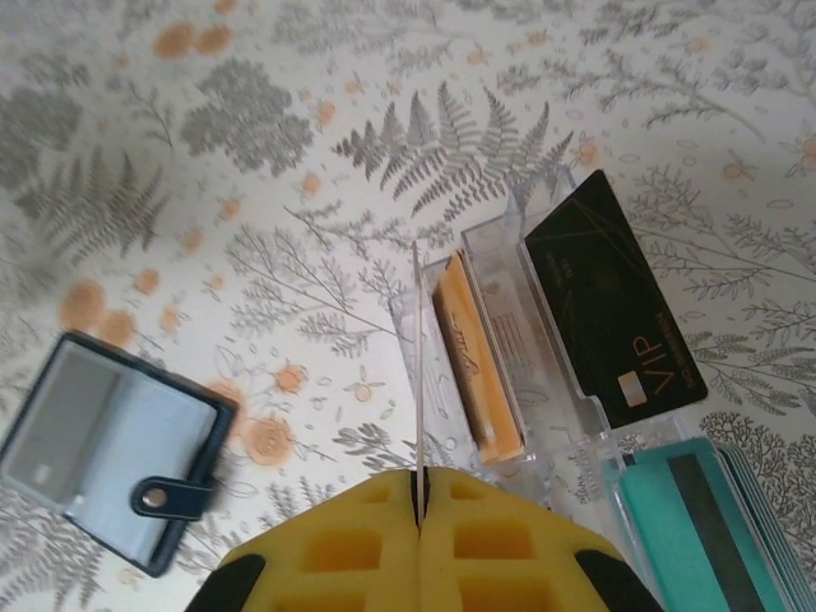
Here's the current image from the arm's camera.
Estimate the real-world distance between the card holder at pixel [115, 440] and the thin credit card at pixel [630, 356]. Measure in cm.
~30.3 centimetres
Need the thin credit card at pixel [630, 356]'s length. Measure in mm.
~82 millimetres
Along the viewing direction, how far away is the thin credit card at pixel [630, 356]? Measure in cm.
~16.6 centimetres
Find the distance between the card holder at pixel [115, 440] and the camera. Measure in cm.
~30.9 centimetres
